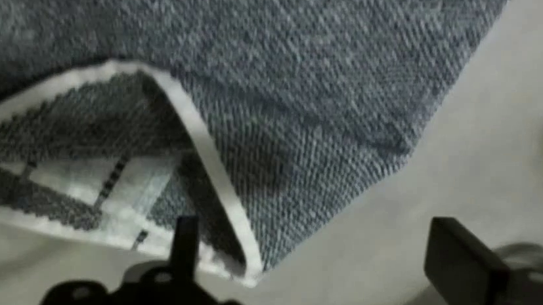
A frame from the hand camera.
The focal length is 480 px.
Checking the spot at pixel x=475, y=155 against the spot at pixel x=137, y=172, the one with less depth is the spot at pixel x=137, y=172.
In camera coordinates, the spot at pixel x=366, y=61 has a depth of 23.8 centimeters.
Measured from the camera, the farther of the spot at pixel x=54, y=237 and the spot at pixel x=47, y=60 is the spot at pixel x=54, y=237.
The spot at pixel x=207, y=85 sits 22.2 centimeters from the camera.
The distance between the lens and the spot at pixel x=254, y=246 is 25.2 centimeters.
